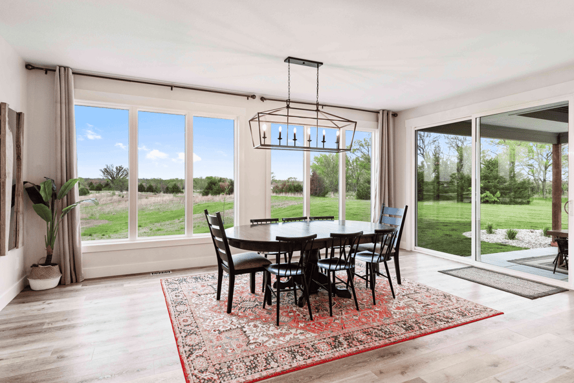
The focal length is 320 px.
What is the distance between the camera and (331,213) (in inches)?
232

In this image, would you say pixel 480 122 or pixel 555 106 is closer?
pixel 555 106

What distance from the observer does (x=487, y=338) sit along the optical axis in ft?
8.81

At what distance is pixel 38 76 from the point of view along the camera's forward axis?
3.73 meters

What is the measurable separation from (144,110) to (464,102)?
477 cm

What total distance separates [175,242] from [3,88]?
2622mm

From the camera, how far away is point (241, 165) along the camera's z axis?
4.94 metres

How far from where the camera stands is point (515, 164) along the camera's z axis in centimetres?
454

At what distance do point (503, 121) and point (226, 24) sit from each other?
407 centimetres

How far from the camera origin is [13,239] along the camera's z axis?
3.31m

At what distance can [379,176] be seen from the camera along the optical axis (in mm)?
6109

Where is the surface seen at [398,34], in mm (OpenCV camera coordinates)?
(1011, -1436, 2975)

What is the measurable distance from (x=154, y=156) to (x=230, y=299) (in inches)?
100

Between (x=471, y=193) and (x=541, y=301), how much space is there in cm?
190

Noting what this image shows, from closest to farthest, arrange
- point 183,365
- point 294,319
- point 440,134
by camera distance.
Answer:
1. point 183,365
2. point 294,319
3. point 440,134

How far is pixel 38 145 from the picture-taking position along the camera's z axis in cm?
375

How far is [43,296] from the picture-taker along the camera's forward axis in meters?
3.39

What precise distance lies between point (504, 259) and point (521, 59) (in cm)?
267

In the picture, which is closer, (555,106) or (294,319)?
(294,319)

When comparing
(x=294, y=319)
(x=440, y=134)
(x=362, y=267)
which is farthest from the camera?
(x=440, y=134)

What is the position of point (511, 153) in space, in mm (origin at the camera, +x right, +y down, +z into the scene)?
(3064, -523, 4590)

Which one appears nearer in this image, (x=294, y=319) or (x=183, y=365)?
(x=183, y=365)

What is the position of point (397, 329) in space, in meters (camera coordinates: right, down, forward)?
(0.91, 1.15, 2.78)
